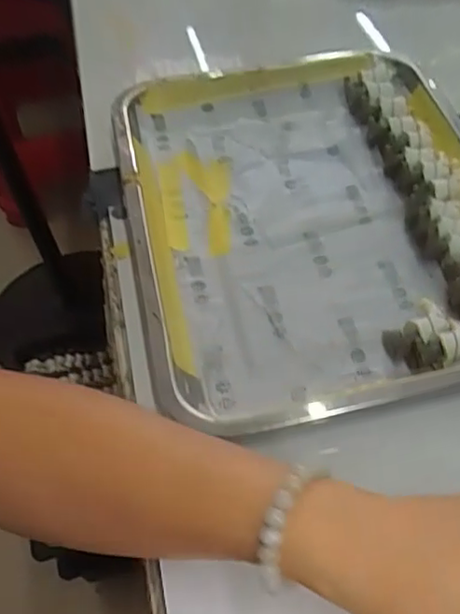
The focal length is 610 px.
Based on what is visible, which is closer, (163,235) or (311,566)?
(311,566)

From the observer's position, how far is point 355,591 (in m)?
0.201

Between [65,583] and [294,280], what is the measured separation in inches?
35.50

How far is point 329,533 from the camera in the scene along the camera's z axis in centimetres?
20.8

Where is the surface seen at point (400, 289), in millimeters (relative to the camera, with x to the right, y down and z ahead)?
(115, -11, 405)

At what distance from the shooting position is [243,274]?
43.2cm

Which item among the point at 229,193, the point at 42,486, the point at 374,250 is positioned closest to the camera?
the point at 42,486

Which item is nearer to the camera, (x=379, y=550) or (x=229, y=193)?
(x=379, y=550)

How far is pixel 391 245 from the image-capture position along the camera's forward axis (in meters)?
0.428

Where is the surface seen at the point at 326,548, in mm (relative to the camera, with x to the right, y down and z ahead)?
(34, 87, 207)

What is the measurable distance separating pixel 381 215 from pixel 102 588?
0.921 meters

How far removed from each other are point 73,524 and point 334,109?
41.2 cm

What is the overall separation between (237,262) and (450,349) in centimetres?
16.3

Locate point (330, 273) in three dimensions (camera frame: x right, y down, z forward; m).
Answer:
(0.071, -0.021, 0.425)

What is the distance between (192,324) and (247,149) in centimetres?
18.0

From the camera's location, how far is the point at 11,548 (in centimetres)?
107.8

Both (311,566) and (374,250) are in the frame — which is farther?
(374,250)

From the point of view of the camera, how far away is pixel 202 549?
0.827ft

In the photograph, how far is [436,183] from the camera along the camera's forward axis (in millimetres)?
443

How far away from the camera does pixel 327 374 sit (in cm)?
36.7

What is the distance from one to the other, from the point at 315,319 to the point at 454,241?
10.7 cm

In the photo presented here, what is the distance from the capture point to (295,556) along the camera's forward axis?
0.695 ft

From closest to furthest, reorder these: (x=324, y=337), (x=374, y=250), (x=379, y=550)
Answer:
(x=379, y=550)
(x=324, y=337)
(x=374, y=250)
